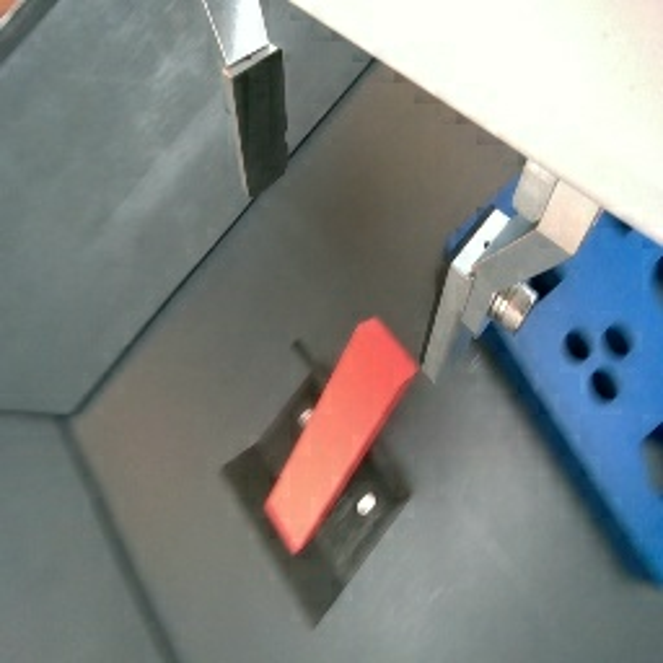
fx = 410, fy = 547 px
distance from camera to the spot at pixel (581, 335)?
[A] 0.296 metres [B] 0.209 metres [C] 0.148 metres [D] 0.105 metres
A
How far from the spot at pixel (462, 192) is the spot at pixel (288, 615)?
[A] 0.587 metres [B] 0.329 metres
B
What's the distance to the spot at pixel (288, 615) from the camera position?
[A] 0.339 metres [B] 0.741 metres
A
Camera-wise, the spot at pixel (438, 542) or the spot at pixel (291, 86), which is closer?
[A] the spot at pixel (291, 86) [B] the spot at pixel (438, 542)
B
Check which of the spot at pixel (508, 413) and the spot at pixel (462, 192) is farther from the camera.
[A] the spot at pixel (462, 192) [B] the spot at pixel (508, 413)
A
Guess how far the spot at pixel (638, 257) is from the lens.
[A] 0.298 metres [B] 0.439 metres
A
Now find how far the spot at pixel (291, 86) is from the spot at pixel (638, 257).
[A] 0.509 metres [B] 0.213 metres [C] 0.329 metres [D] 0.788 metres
C
